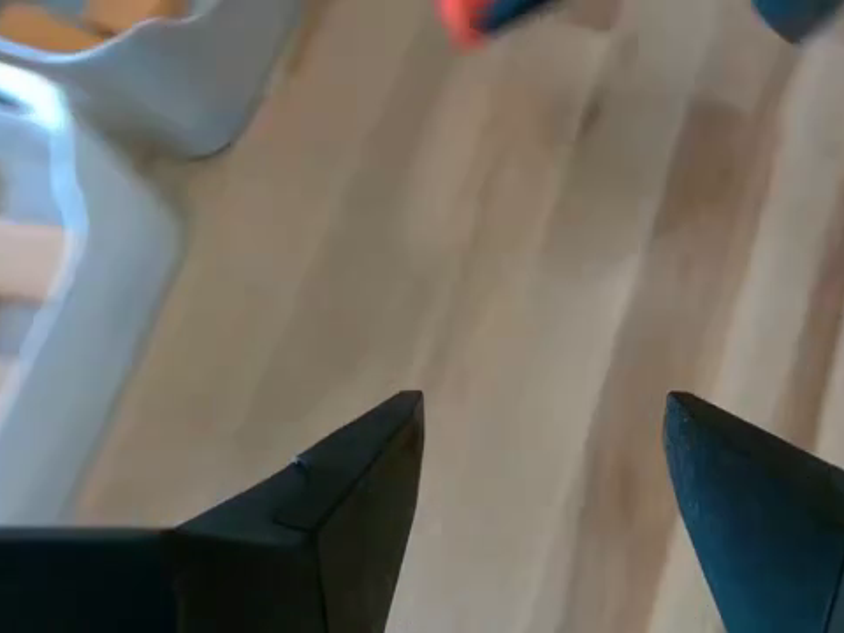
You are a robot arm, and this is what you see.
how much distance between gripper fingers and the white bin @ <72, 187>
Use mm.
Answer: around 174 millimeters
